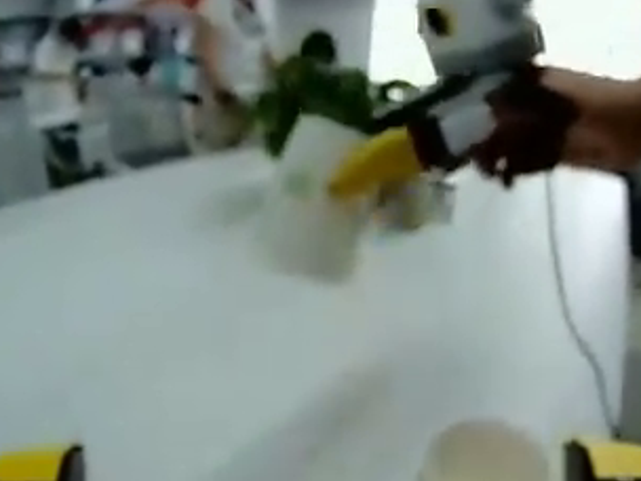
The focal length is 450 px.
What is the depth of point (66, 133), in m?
2.41
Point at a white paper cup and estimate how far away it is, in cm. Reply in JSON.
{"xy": [486, 475], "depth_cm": 20.1}
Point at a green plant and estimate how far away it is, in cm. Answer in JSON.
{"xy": [306, 85], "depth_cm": 75.2}
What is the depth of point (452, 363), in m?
0.46
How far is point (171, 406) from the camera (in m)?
0.39
